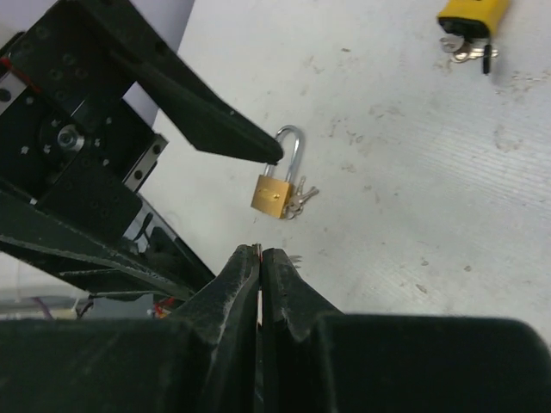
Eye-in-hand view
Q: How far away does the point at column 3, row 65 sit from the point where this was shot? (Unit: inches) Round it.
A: 6 in
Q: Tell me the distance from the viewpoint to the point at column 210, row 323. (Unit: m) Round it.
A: 0.07 m
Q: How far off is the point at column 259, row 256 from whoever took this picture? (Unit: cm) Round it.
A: 13 cm
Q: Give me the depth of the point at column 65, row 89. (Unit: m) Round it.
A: 0.18 m
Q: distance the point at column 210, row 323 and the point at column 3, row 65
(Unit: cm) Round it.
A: 17 cm
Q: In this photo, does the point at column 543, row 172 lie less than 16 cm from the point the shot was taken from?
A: no
